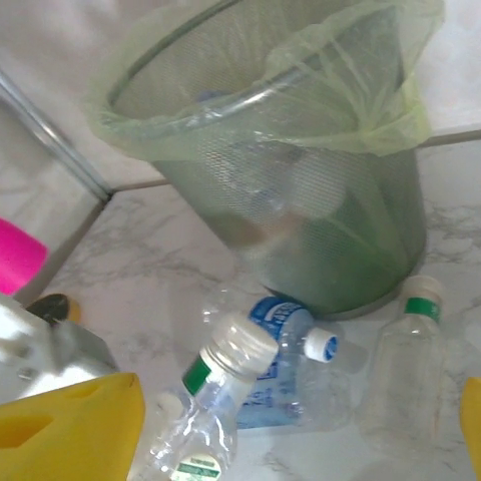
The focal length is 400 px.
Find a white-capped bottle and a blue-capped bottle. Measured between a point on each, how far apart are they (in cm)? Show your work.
White-capped bottle: at (398, 411), depth ≈ 30.8 cm
Blue-capped bottle: at (287, 395), depth ≈ 35.1 cm
Offset across the image ≈ 8.9 cm
Depth offset = 35.1 - 30.8 = 4.3 cm
Distance = √(offset across the image² + depth offset²) = √(8.9² + 4.3²) = 9.9 cm
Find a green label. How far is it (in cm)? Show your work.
Location: (421, 306)
Opposite edges: (407, 303), (439, 312)
Apparent size = √((439 - 407)² + (312 - 303)²) = 33 px
Real size ≈ 3.1 cm
Depth = focal length · real size / apparent size = 400 · 3.1 / 33 = 37.6 cm
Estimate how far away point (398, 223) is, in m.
0.369
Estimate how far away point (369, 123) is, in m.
0.266
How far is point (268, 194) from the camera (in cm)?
30.0
